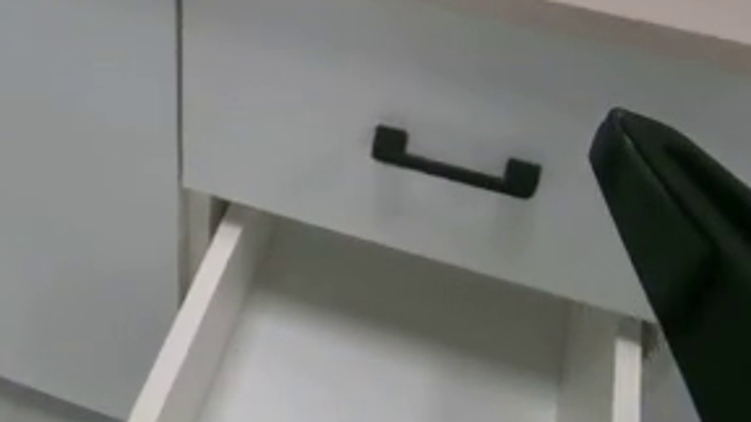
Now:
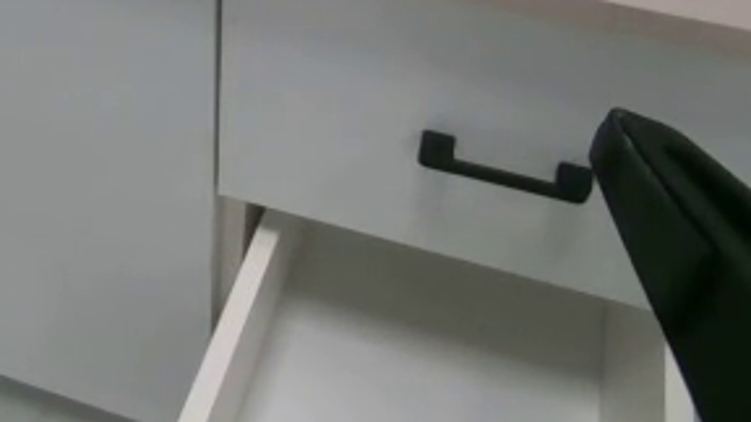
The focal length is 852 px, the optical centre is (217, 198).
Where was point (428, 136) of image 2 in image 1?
[382, 131]
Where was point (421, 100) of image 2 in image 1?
[375, 95]
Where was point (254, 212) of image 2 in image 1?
[218, 206]
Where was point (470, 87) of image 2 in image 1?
[422, 83]
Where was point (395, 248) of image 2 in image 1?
[363, 247]
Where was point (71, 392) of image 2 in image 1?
[45, 385]
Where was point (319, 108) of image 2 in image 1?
[278, 102]
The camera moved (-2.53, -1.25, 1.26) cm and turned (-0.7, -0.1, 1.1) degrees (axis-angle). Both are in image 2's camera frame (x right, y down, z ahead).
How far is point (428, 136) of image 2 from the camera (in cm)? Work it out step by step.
In image 1: (382, 131)
Lens distortion: small
Corrected for the turn = (382, 131) rotated by (0.7, 0.1, -1.1) degrees = (382, 117)
Parallax in x = 382 - 428 = -46 px
Pixels from centre = 382 - 217 = 165 px
Depth = (focal length × move right - pixels from centre × move ahead) / parallax = (852 × (-2.53) - 165 × 1.26) / (-46) = (-2155.56 - 207.9) / (-46) = -2363.46 / (-46) = 51.4 cm
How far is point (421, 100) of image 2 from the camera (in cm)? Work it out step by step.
In image 1: (375, 95)
Lens distortion: small
Corrected for the turn = (375, 95) rotated by (0.7, 0.1, -1.1) degrees = (375, 81)
Parallax in x = 375 - 421 = -46 px
Pixels from centre = 375 - 217 = 158 px
Depth = (focal length × move right - pixels from centre × move ahead) / parallax = (852 × (-2.53) - 158 × 1.26) / (-46) = (-2155.56 - 199.08) / (-46) = -2354.64 / (-46) = 51.2 cm
